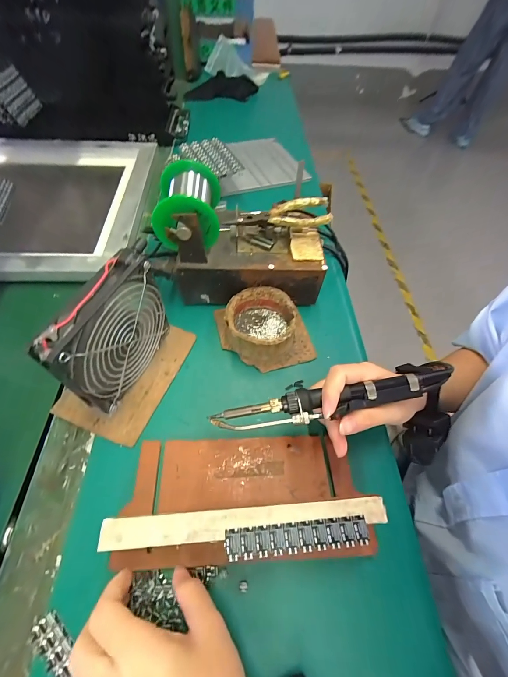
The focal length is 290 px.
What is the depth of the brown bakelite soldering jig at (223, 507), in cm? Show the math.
Endpoints: (101, 524), (386, 511)
True size ~ 24.7 cm
Size in pixels = sqrt((386 - 101)**2 + (524 - 511)**2) = 285 px
Depth = focal length * true size / size in pixels = 290 * 24.7 / 285 = 25.1 cm
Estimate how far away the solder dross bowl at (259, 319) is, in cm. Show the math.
Endpoints: (224, 315), (295, 315)
True size ~ 8.7 cm
Size in pixels = 295 - 224 = 71 px
Depth = focal length * true size / size in pixels = 290 * 8.7 / 71 = 35.5 cm
